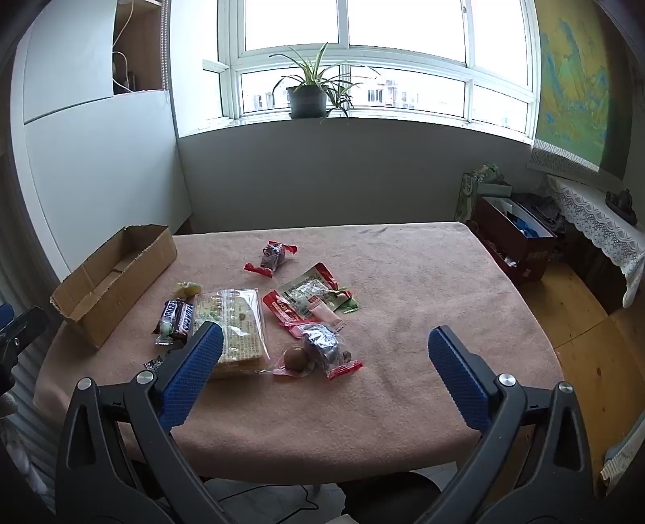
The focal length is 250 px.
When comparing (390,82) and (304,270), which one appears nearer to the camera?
(304,270)

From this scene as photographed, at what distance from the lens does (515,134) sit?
132.4 centimetres

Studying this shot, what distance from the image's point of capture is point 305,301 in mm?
311

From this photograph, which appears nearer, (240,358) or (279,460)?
(279,460)

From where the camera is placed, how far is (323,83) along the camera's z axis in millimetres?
664

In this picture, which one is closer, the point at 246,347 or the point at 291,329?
the point at 246,347

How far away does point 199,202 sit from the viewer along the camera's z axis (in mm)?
894

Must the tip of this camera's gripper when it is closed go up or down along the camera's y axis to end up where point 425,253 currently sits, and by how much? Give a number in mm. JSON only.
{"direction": "up", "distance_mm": 37}

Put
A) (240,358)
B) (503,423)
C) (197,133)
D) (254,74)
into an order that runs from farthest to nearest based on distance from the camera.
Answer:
1. (254,74)
2. (197,133)
3. (240,358)
4. (503,423)

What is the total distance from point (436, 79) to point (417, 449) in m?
1.875

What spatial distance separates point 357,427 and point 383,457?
0.040 m

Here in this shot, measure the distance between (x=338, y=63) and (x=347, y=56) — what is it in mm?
76

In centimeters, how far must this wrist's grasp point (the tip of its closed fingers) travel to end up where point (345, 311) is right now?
18.9

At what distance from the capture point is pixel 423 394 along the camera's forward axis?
20.7 cm

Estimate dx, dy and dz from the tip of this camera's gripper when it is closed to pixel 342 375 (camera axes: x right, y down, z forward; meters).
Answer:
(0.017, 0.085, 0.100)

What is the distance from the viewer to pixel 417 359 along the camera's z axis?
0.244 m

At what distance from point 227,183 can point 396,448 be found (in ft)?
3.060

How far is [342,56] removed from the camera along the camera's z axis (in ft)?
3.781

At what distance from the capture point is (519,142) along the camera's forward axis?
0.758m

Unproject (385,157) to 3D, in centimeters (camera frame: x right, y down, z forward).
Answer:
(22.1, -35.0, 83.4)

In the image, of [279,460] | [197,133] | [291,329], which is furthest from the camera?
[197,133]

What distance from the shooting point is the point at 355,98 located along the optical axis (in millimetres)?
1347

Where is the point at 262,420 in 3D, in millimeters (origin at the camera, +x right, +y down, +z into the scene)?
(-59, 159, 193)

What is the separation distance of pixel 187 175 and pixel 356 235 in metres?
0.748

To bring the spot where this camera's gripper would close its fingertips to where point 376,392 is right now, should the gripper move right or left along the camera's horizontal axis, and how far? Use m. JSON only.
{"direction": "right", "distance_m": 0.051}

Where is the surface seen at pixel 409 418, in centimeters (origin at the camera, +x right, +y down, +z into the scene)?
(8.2, 15.6, 18.8)

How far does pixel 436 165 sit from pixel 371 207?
0.316m
